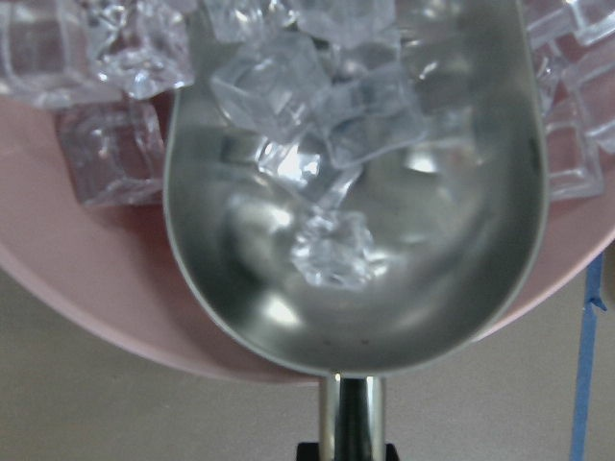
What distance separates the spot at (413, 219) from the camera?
5.0in

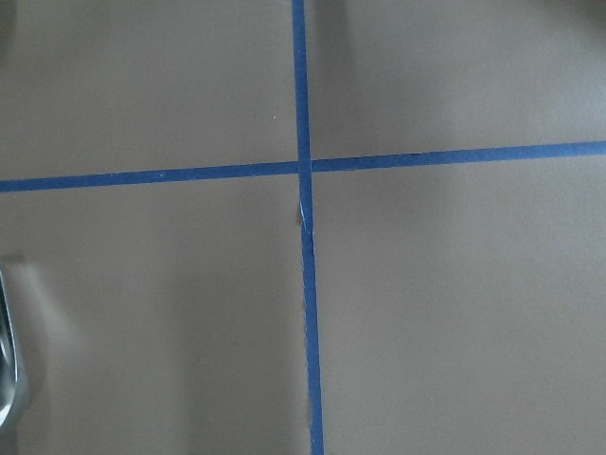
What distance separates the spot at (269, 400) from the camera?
13.6in

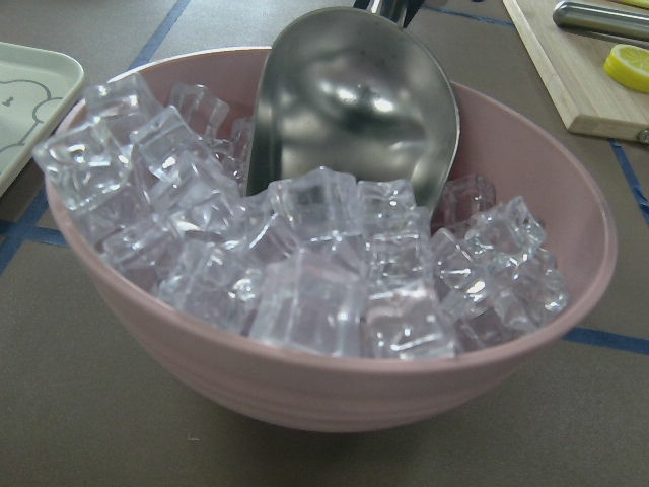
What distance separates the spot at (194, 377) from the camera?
5.5in

